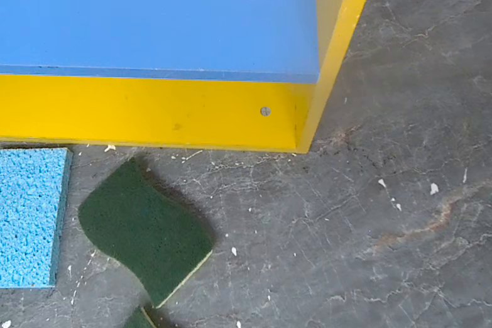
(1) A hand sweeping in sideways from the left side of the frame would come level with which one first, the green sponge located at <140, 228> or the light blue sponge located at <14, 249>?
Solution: The light blue sponge.
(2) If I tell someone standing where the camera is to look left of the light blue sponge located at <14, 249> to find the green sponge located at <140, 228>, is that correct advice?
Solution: No.
